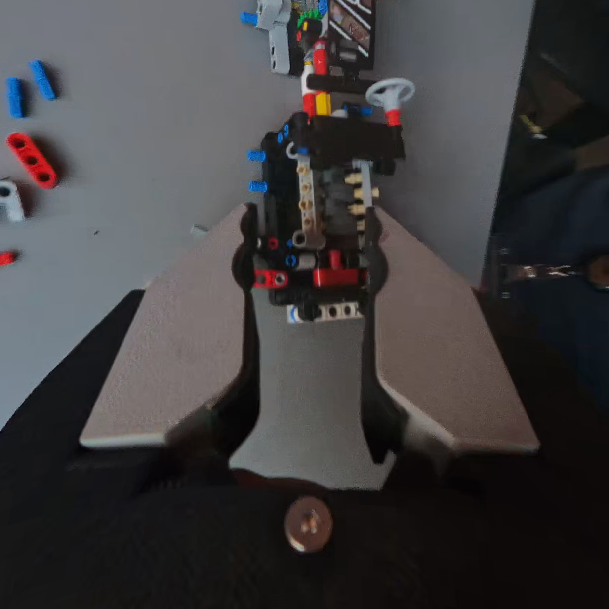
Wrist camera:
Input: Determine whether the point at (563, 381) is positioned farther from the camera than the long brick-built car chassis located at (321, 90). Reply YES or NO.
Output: NO
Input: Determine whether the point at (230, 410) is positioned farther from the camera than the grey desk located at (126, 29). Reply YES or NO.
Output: NO
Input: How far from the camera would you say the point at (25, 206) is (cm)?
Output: I'd say 16.2 centimeters.
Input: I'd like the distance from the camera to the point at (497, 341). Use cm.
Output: Approximately 8.2 centimeters.
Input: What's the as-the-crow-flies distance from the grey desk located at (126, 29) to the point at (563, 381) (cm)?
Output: roughly 21.9 centimeters
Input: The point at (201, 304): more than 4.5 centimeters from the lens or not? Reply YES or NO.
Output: YES
